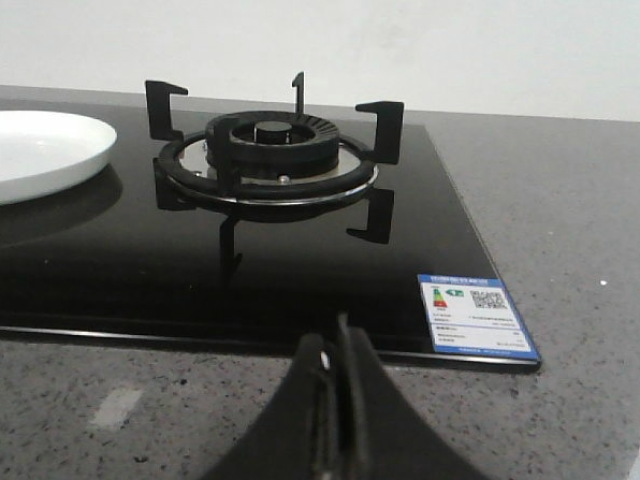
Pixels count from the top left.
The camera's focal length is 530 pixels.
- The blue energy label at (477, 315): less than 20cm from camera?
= No
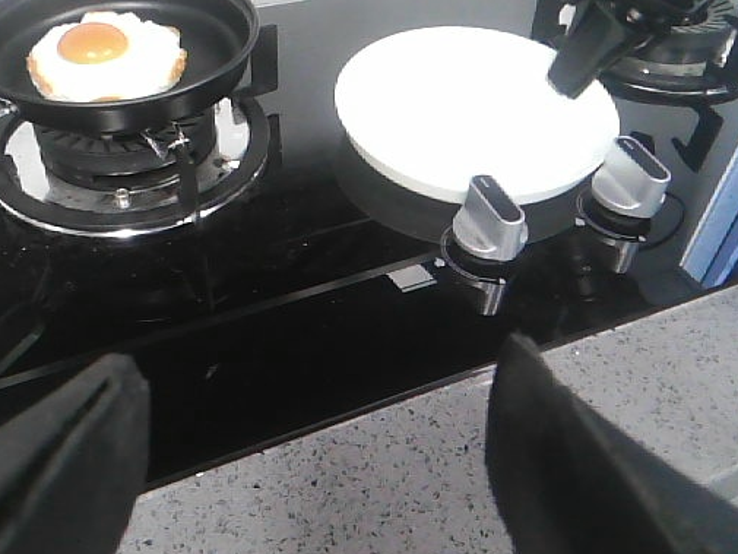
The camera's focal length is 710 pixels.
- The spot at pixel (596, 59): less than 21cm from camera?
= No
